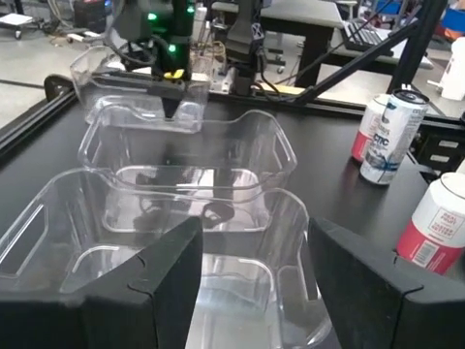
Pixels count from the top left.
Moving straight along its axis, the tool tip reaches the level of the pink can near (x=453, y=211) after 0.206m.
The lateral move that lines the hand up with the pink can near (x=453, y=211) is 0.228m to the right.
